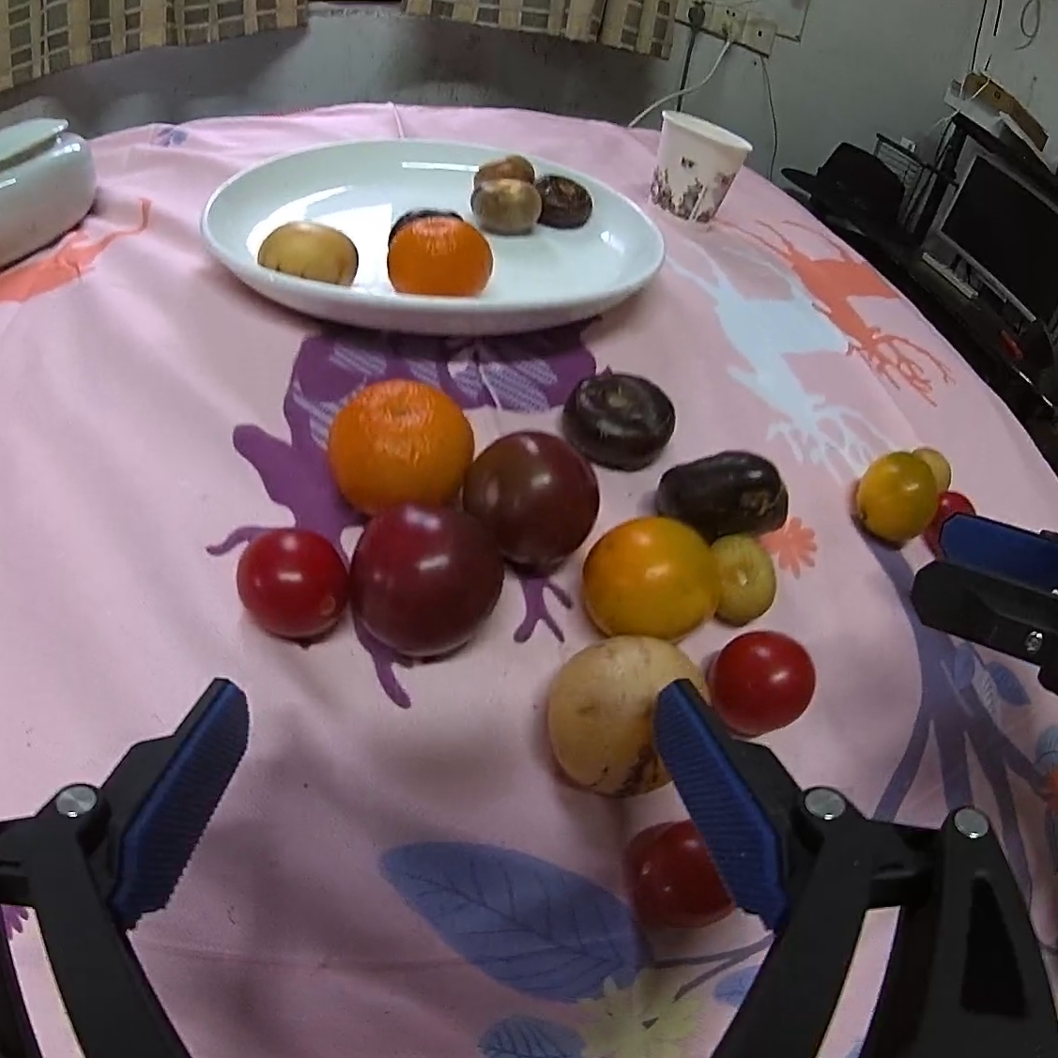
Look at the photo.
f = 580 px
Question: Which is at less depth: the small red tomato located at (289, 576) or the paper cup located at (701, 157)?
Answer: the small red tomato

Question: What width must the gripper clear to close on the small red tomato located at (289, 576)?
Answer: around 3.0 cm

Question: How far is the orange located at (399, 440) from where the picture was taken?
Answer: around 16.3 cm

